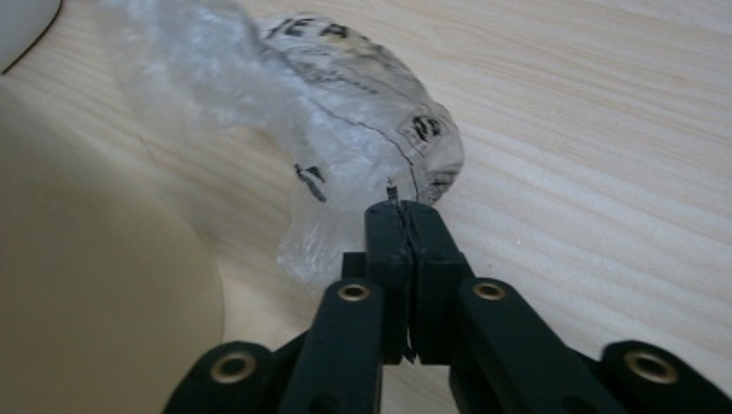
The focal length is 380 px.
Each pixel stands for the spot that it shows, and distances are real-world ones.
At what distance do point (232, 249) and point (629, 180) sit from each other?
0.556 ft

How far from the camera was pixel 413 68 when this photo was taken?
19.4 cm

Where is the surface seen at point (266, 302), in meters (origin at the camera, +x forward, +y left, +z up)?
(0.149, 0.039, -0.038)

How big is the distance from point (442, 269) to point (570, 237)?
0.096 meters

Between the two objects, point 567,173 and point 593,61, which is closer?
point 567,173

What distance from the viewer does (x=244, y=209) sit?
0.554 ft

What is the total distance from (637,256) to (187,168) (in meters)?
0.198

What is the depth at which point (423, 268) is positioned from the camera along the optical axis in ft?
0.250

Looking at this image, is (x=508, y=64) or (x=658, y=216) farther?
(x=508, y=64)

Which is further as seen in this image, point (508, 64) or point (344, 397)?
point (508, 64)

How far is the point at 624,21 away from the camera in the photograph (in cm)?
19.2

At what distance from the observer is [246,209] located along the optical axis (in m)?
0.169

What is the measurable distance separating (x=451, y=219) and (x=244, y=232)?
0.292 feet

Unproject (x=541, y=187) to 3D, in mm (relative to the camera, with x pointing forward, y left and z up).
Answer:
(157, -74, 8)

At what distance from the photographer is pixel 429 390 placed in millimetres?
129

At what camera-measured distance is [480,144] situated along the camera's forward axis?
170 millimetres

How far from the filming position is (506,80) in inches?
7.24

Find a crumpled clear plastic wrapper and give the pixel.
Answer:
(363, 130)
